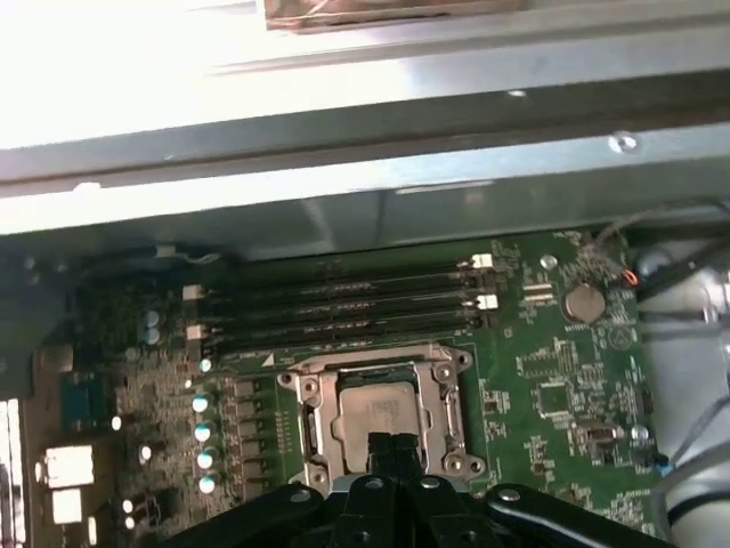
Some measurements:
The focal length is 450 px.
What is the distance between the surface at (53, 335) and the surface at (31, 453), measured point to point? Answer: distance from the surface at (53, 335) to the surface at (31, 453) is roughly 5.5 centimetres
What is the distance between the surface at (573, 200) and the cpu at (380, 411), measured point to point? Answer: distance from the surface at (573, 200) to the cpu at (380, 411) is roughly 13.4 centimetres
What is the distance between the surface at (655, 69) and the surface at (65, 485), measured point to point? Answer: distance from the surface at (655, 69) to the surface at (65, 485) is roughly 39.3 centimetres
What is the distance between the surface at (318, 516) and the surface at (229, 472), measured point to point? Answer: distance from the surface at (318, 516) to the surface at (229, 472) is roughly 15.1 centimetres
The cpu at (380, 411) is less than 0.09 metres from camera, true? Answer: no
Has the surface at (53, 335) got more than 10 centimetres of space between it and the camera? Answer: yes
